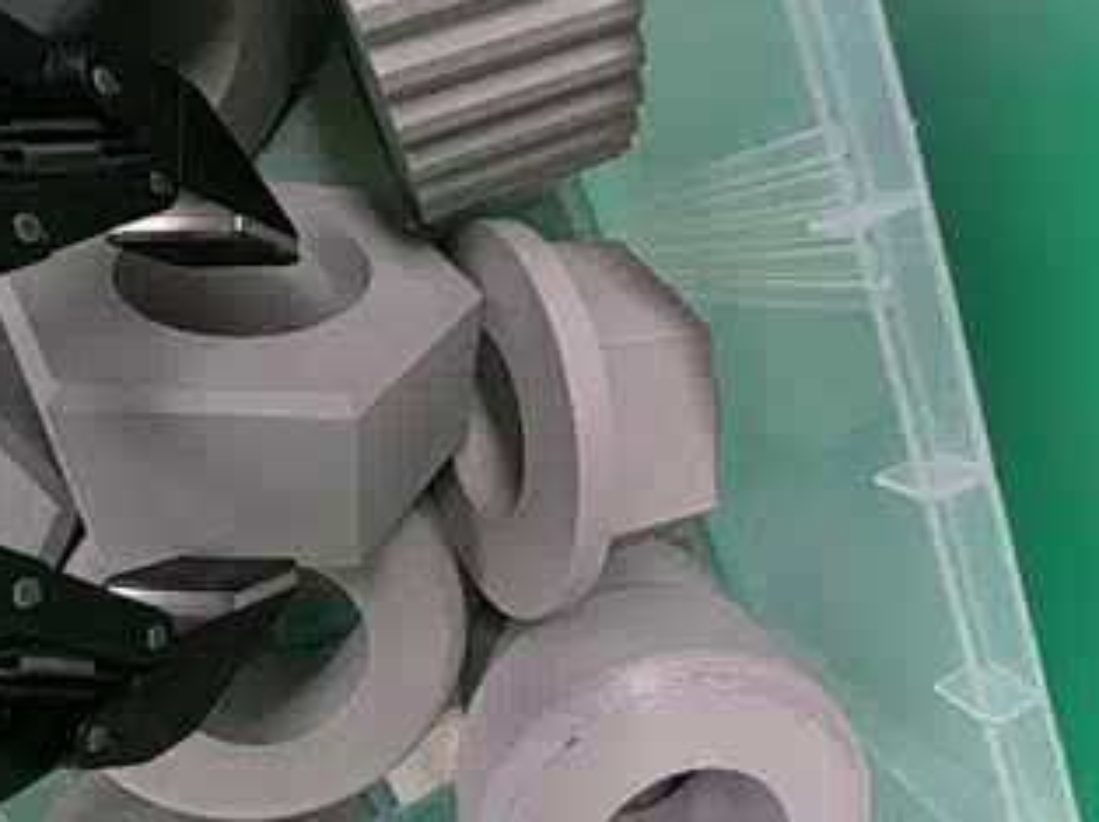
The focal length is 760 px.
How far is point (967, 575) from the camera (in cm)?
13.3
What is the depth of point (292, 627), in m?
0.24
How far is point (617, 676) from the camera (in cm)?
16.2
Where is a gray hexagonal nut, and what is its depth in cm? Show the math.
Location: (253, 393)
Edge pixels: (56, 454), (478, 326)
Apparent span = √((478 − 56)² + (454 − 326)²) = 441 px
Physical span ≈ 8.3 cm
Distance from the camera = focal length × physical span / apparent span = 760 × 8.3 / 441 = 14.3 cm
